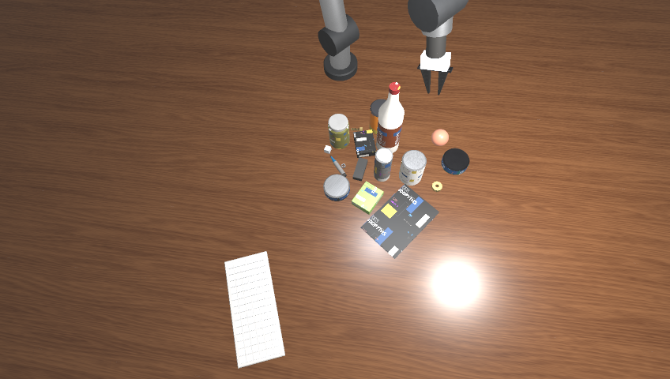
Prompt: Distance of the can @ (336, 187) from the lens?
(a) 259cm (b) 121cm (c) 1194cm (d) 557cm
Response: b

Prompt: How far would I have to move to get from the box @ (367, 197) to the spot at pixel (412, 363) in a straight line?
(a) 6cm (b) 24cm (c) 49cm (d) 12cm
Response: c

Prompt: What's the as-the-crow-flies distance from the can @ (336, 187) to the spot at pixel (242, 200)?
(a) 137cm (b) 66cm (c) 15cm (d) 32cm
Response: d

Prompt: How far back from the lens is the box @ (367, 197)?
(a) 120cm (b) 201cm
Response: a

